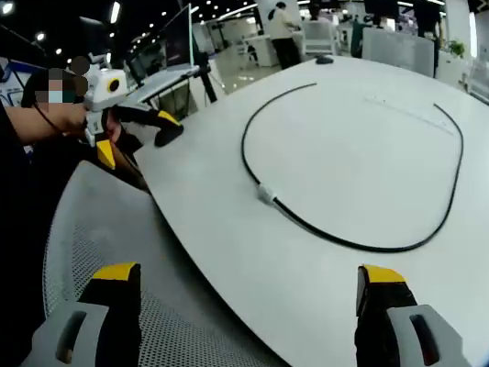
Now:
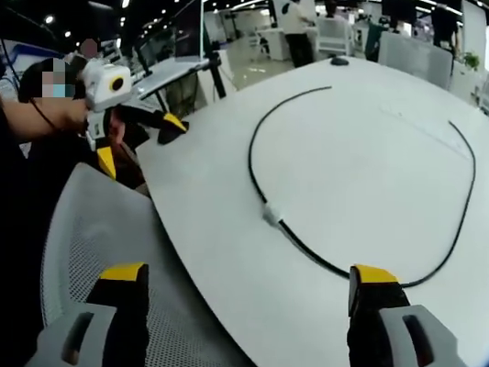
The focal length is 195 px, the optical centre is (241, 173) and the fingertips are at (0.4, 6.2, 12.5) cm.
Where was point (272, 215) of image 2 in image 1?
[266, 195]
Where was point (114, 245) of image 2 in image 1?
[116, 241]
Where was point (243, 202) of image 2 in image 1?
[238, 188]
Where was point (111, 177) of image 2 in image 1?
[111, 171]
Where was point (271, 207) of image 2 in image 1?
[264, 187]
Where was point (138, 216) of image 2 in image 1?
[138, 213]
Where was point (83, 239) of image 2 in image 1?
[85, 238]
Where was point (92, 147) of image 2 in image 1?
[91, 142]
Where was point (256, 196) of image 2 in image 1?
[250, 180]
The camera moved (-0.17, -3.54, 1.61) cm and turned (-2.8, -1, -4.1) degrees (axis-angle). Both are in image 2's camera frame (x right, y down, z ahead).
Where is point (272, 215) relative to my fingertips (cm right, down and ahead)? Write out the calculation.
Match in image 1: (266, 195)
Lens distortion: small
Without the rotation = (266, 195) rotated by (2.8, 1, 4.1) degrees = (268, 187)
Disparity in y = 187 − 215 = -28 px
Pixels from centre = 187 − 173 = 14 px
Depth = (focal length × move down − pixels from centre × move ahead) / disparity = (195 × (-3.54) − 14 × 1.61) / (-28) = (-690.3 − 22.54) / (-28) = -712.84 / (-28) = 25.5 cm
Right of the camera = (x − centre x) × depth / focal length = (272 − 241) × 25.5 / 195 = 4.1 cm
Down from the camera = (y − centre y) × depth / focal length = (215 − 173) × 25.5 / 195 = 5.5 cm
From the fingertips = (right, down, depth) − fingertips = (4.1, 5.5, 25.5) − (0.4, 6.2, 12.5) = (3.7, -0.7, 13.0) cm
Is that point where the fingertips would close? no
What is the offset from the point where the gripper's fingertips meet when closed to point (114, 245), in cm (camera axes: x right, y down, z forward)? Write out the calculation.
Match in image 1: (116, 241)
Lens distortion: too large to triangulate
Estimated depth ≈ 21.6 cm
Right of the camera ≈ -17.9 cm
Down from the camera ≈ 10.1 cm
From the fingertips = (right, down, depth) − fingertips = (-17.9, 10.1, 21.6) − (0.4, 6.2, 12.5) = (-18.3, 3.9, 9.1) cm
Is that point where the fingertips would close? no
